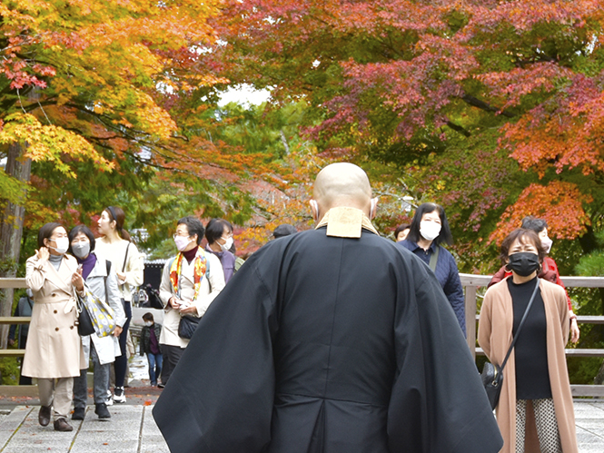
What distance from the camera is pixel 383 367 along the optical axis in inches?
144

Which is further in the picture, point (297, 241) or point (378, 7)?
point (378, 7)

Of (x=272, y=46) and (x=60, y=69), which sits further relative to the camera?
(x=272, y=46)

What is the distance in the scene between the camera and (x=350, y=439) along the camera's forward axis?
3583mm

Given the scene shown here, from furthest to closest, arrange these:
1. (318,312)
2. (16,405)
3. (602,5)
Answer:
(602,5), (16,405), (318,312)

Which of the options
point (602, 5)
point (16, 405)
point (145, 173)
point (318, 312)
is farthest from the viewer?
point (145, 173)

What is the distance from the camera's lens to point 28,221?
2153 cm

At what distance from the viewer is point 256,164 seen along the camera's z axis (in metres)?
16.7

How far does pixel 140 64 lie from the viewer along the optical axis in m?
13.0

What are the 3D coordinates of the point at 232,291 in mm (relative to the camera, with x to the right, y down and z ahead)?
(-193, 180, 3676)

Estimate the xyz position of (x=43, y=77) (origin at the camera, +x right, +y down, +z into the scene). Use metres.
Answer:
(-2.64, -1.52, 13.54)

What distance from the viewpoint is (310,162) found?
1151 inches

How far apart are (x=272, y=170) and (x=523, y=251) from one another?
1057 centimetres

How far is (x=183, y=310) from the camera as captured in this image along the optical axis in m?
10.4

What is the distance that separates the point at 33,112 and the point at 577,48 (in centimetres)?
644

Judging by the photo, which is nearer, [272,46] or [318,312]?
[318,312]

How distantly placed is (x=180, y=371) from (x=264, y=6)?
13137mm

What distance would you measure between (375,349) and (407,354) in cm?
9

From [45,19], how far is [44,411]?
404 centimetres

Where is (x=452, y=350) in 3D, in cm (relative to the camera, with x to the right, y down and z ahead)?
(40, 34, 364)

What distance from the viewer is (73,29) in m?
12.8

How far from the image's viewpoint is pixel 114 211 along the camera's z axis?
36.5 feet

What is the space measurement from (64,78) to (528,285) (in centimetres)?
792
